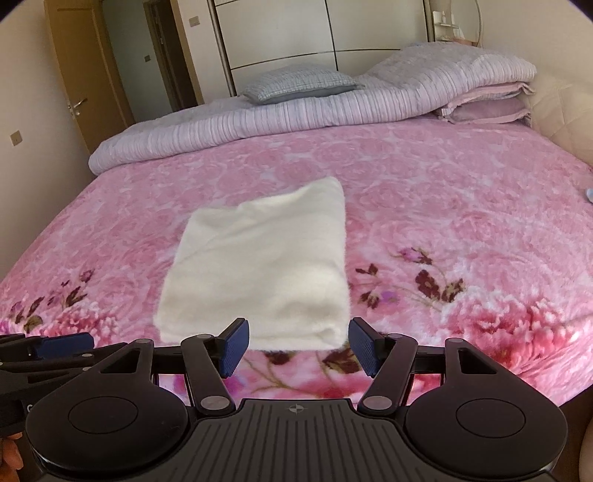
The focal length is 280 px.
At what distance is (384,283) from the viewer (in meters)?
0.34

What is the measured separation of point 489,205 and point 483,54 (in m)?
0.76

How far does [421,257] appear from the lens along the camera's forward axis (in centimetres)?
36.8

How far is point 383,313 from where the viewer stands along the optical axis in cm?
30.9

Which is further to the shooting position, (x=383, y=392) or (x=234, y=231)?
(x=234, y=231)

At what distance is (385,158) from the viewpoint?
0.66 metres

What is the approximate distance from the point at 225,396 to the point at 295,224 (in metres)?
0.32

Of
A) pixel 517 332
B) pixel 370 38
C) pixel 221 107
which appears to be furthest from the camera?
pixel 370 38

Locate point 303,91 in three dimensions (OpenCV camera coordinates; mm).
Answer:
(23, -600, 879)

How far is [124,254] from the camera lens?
50.8 centimetres

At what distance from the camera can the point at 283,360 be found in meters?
0.29

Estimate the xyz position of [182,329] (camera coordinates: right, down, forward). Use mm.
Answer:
(-128, 81, 282)

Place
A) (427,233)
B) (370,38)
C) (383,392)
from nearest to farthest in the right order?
(383,392)
(427,233)
(370,38)

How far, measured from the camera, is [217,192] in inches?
25.59

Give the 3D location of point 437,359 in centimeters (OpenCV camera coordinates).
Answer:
(4.6, 3.4, 7.8)

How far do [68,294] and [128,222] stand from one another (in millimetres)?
265

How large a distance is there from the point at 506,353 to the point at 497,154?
64.8 centimetres

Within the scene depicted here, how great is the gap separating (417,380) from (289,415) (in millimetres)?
246

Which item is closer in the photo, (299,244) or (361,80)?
(299,244)

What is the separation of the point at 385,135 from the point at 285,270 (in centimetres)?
66.7

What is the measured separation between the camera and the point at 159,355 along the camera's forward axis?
3.12 inches

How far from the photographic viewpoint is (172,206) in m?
0.64

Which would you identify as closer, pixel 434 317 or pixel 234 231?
pixel 434 317
